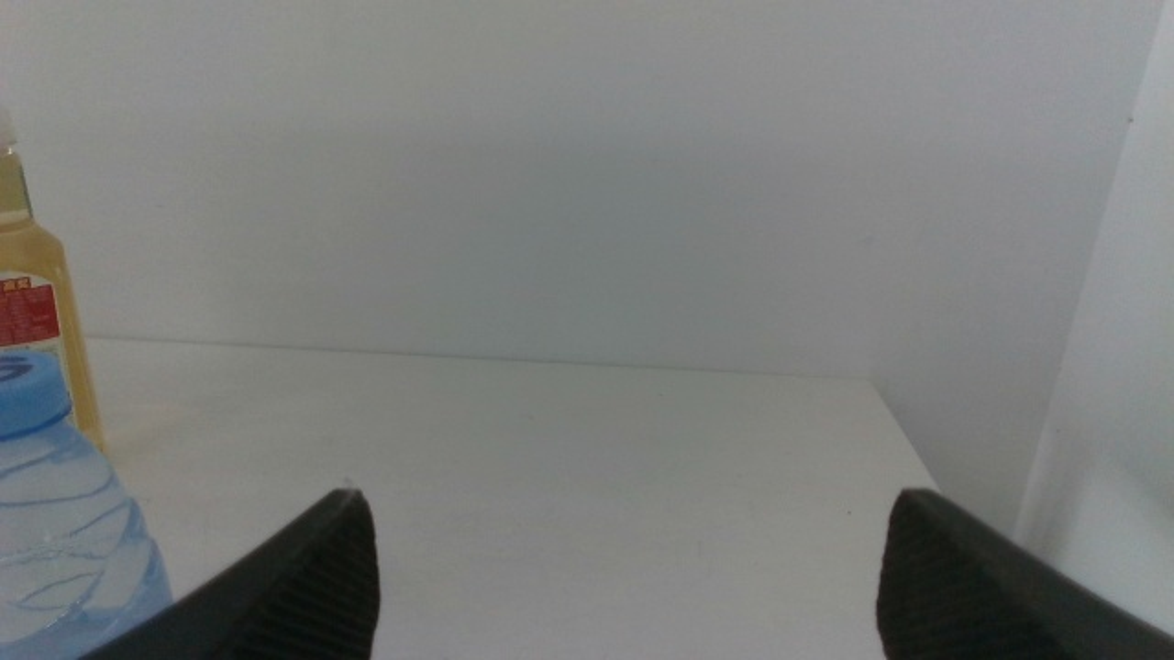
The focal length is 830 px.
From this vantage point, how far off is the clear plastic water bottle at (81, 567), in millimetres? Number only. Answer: 234
